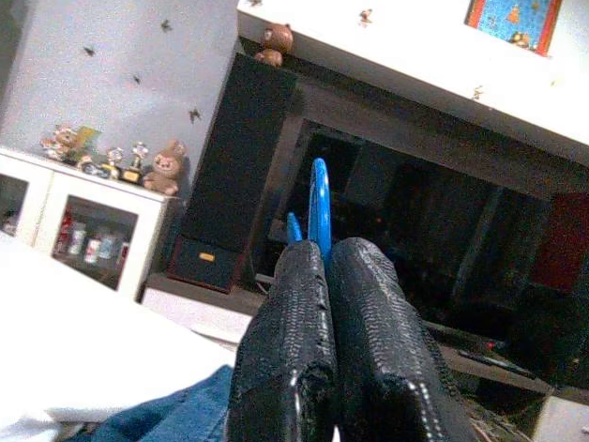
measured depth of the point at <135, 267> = 1213 millimeters
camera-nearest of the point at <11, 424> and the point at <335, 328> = The point at <335, 328>
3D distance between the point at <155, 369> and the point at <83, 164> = 1139 millimeters
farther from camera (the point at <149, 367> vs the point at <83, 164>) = The point at <83, 164>
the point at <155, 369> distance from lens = 491 millimeters
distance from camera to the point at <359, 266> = 80 millimeters
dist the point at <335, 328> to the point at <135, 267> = 1259 millimeters
